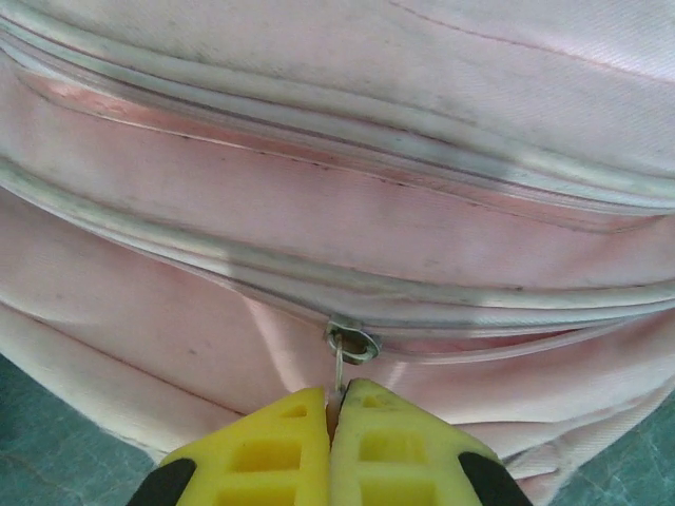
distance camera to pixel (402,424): 0.072 m
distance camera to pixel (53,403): 0.148 m
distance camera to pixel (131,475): 0.148 m
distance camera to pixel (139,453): 0.150 m
